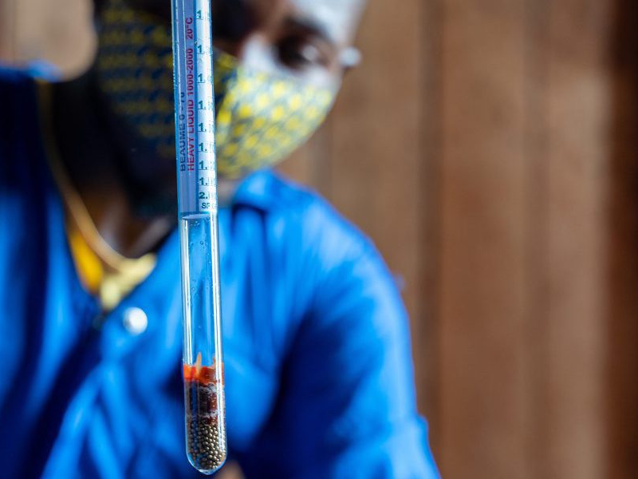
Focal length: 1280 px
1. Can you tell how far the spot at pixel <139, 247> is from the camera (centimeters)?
Somewhere near 87.7 centimeters.
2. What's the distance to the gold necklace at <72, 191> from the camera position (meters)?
I'd estimate 0.852 meters.
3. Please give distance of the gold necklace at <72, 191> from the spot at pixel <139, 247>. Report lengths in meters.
0.062 meters or so.
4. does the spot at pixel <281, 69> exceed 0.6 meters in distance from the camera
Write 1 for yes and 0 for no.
1
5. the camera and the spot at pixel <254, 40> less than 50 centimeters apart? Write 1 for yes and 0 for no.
0
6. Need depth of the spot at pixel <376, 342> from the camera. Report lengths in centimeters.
It's roughly 87.3 centimeters from the lens.
